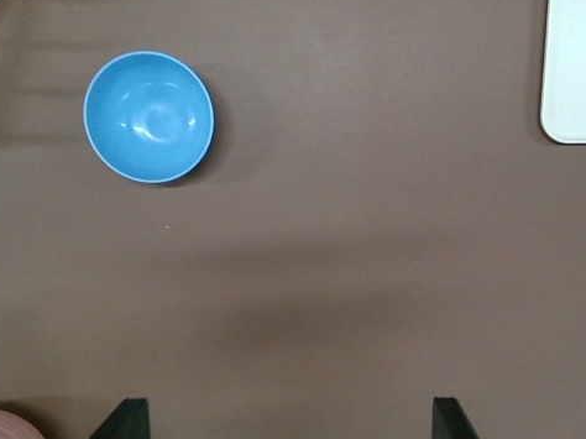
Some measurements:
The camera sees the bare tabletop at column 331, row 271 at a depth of 0.59 meters.
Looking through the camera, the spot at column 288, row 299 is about 0.59 meters away.
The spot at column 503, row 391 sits 0.61 meters from the camera.
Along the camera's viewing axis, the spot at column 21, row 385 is 0.63 meters out.
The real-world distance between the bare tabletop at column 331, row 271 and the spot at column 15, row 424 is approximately 0.42 meters.
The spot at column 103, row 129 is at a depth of 0.53 meters.
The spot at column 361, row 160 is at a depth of 0.56 meters.
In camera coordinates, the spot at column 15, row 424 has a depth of 0.59 meters.
